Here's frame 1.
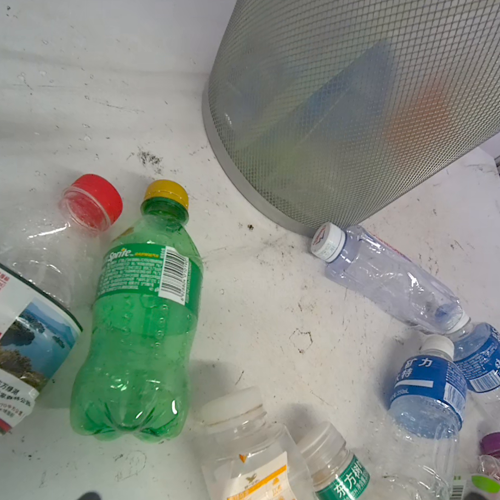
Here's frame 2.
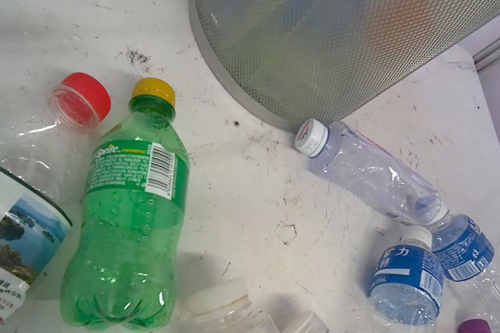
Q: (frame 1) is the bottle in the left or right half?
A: Left
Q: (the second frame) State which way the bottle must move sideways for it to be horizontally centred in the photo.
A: Right
